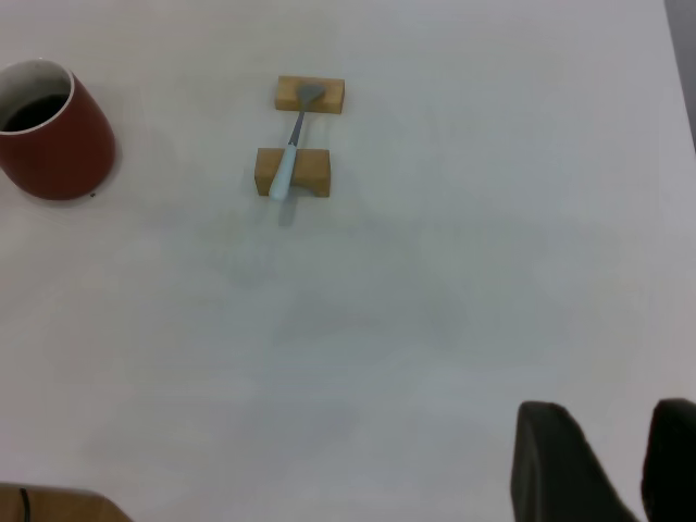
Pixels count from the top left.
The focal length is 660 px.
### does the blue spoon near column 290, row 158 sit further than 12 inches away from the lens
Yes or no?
yes

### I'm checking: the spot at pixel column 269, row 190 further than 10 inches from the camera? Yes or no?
yes

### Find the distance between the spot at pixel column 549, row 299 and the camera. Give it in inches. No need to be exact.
20

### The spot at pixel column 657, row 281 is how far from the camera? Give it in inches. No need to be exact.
20

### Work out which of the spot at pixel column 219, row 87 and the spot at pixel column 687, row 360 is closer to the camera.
spot at pixel column 687, row 360

